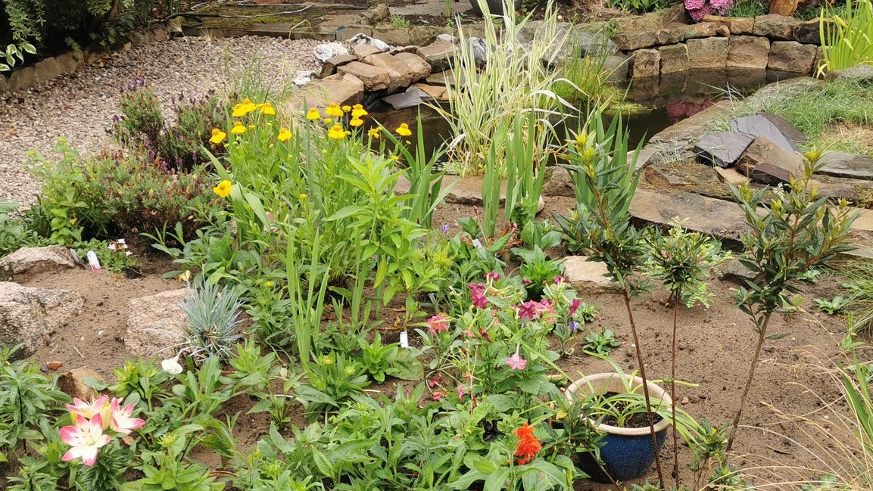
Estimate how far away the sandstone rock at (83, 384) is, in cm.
280.5
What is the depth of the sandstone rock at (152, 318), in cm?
308.6
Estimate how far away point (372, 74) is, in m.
6.133
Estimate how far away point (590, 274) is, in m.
3.549
